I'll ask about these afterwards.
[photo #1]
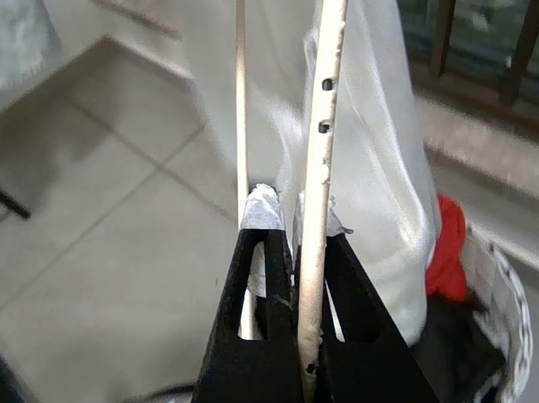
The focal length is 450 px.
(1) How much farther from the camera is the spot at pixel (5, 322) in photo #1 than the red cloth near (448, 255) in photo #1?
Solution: 20.7 inches
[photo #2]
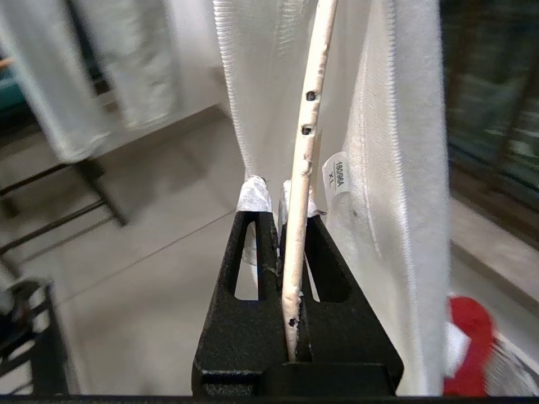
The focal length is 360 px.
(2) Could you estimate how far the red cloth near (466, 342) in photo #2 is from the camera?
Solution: 20.0 inches
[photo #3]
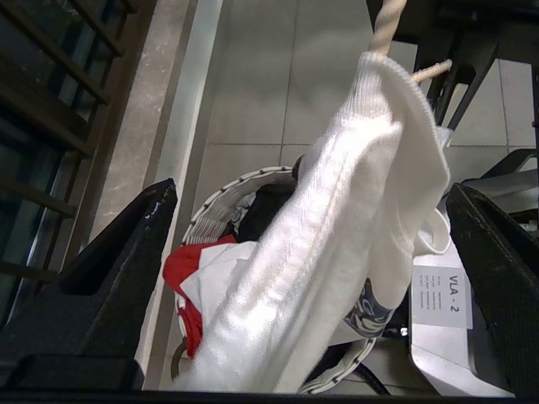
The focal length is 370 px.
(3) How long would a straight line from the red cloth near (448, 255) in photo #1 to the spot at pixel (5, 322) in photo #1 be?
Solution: 42.8 inches
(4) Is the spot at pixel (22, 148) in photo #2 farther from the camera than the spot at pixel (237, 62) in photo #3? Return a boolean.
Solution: True
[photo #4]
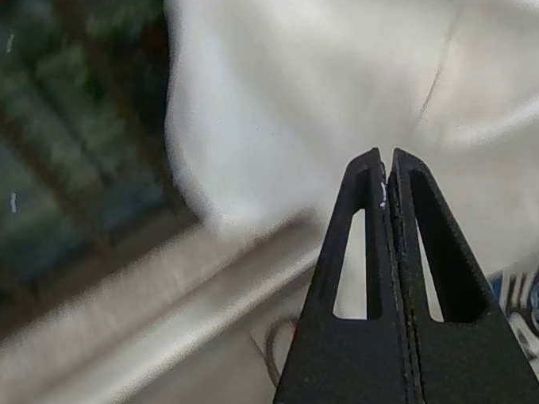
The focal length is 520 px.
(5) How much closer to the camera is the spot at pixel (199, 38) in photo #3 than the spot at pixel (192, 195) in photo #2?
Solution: 12.6 inches
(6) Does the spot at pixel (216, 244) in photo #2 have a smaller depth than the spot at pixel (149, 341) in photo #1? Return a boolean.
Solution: False
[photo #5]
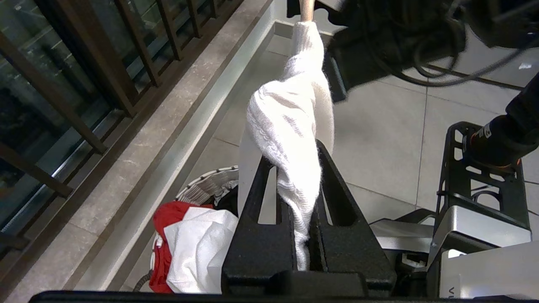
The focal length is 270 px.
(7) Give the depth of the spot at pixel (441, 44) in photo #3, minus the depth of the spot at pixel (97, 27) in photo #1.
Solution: -54.9 inches
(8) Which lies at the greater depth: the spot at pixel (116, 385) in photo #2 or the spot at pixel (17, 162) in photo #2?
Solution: The spot at pixel (17, 162) in photo #2
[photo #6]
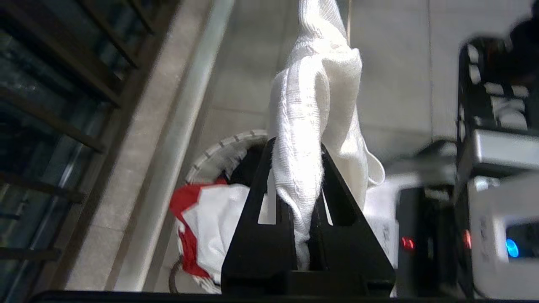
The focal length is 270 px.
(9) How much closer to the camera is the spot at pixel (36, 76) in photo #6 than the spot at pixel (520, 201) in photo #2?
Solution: 6.9 inches
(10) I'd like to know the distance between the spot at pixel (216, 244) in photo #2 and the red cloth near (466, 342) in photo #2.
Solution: 32.5 inches
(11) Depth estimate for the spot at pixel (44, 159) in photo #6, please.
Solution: 22.9 inches
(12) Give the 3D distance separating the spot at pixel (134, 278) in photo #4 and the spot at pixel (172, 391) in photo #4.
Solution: 11.7 inches
